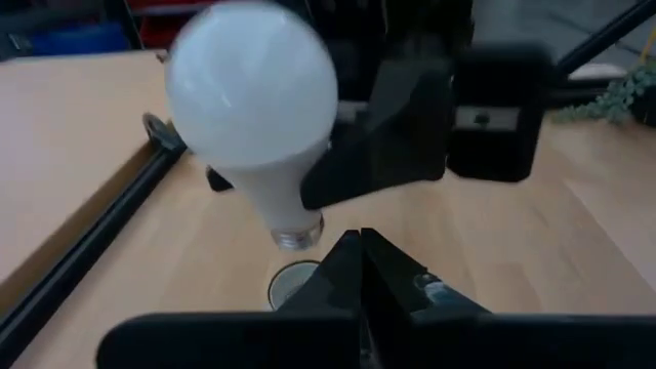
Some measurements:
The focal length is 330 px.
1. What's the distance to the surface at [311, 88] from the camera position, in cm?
about 10.5 centimeters
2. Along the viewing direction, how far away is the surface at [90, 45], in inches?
about 100.4 inches
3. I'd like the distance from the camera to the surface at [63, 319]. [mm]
about 257 millimeters
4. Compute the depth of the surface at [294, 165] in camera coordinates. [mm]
about 112 millimeters
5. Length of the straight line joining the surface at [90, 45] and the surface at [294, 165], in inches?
about 128.0 inches
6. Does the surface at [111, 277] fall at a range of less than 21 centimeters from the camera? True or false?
false
